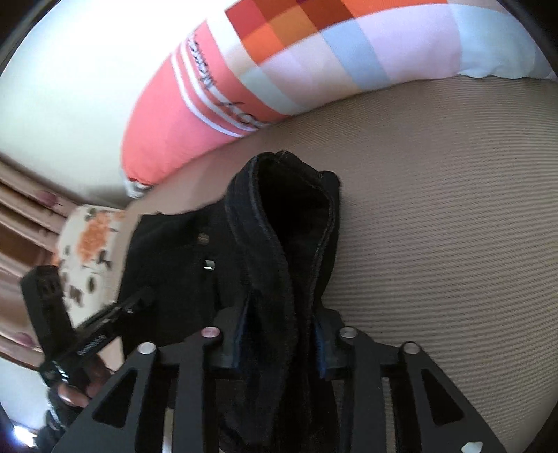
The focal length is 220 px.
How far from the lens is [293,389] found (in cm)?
7.7

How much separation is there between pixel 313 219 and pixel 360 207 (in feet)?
0.155

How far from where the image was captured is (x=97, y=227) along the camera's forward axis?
534 mm

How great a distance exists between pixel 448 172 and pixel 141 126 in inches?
15.72

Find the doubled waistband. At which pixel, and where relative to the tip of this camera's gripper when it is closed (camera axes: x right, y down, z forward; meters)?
(279, 216), offset (0.000, -0.047, -0.014)

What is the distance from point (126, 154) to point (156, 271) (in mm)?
319

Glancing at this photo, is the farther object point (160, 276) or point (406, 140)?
point (160, 276)

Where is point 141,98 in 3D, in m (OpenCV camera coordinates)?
(-0.219, -0.221, 0.244)

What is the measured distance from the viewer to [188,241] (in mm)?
194

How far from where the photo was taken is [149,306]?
17.6cm

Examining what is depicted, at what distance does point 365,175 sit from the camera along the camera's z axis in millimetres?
143

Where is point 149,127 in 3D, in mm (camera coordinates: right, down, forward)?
(-196, -166, 258)

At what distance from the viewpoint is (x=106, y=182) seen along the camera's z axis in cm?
59.8

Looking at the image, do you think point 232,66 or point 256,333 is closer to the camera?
point 256,333

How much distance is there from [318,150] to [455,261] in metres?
0.139

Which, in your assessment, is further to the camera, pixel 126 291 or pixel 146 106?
pixel 146 106

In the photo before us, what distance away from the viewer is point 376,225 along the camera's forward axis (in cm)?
12.8

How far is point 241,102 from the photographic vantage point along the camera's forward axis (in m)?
0.182

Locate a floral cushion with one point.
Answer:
(87, 244)
